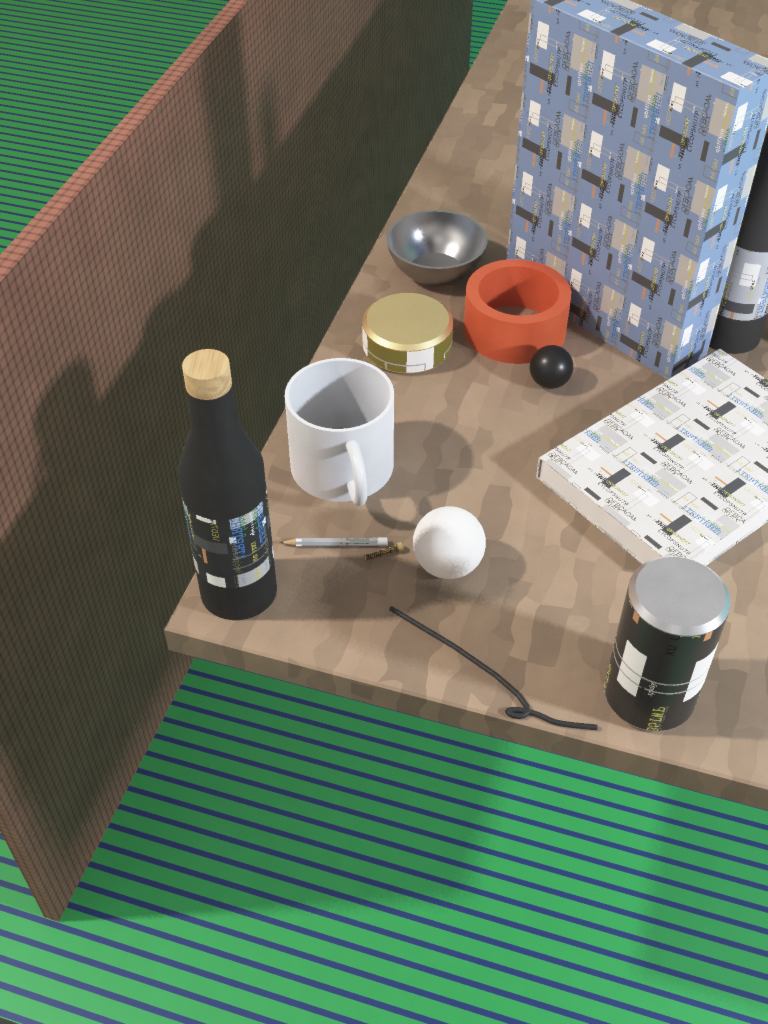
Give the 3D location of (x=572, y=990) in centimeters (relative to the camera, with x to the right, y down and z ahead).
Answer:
(22.4, 56.8, 139.0)

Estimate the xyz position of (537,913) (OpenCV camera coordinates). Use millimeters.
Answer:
(191, 498, 1453)

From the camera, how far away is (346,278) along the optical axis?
203.4 cm

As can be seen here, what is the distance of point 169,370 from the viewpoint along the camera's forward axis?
54.87 inches

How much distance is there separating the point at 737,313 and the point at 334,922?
872 millimetres

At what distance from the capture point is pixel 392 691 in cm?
85.9

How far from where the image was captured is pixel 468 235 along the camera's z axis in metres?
1.198

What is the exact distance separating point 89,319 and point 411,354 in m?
0.341

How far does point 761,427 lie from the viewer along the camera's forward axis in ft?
3.305

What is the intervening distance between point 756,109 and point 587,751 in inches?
20.03

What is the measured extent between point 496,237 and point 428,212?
84 millimetres

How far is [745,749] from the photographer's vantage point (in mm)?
823

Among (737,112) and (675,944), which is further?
(675,944)

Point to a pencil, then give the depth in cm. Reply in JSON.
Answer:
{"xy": [337, 542], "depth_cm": 94.4}

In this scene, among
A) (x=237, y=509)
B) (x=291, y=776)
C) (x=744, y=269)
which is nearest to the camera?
(x=237, y=509)

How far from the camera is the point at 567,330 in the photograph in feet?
3.723

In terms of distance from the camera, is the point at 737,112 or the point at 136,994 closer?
the point at 737,112

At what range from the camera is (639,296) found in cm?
105.8

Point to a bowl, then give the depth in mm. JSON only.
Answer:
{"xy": [436, 246], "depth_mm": 1213}
